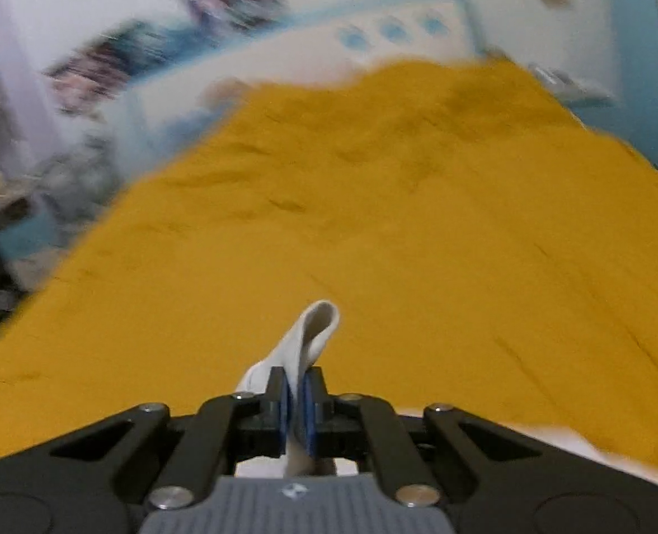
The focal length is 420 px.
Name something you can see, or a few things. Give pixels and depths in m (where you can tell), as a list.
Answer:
- garment (313,334)
- quilt (413,236): 0.679 m

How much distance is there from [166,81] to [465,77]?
1.270 metres

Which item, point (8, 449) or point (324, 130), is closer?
point (8, 449)

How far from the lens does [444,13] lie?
4.696 feet

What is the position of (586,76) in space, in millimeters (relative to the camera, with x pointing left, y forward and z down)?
(-1217, 1531, -886)

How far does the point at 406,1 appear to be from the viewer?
1.430 meters

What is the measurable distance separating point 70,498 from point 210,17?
190.9 cm

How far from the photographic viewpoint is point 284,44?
155.1cm

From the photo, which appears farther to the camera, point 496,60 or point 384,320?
point 496,60

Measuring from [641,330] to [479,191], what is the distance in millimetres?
436

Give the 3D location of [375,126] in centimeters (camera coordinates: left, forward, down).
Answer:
(-13.5, 114.2, -39.9)

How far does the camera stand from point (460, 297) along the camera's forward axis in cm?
52.1

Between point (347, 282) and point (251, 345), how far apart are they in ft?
0.560

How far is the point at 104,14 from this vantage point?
1482 mm

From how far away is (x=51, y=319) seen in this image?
30.36 inches

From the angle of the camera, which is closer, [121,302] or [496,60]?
[121,302]

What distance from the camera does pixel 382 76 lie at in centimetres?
129.6

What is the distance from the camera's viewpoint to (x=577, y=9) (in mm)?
1367
